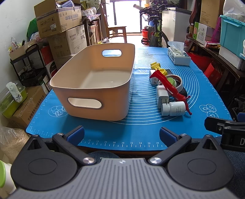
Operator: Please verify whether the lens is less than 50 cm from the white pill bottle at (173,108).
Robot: yep
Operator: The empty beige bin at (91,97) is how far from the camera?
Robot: Somewhere near 22.2 cm.
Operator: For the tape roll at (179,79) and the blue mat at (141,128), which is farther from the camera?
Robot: The tape roll sits farther back.
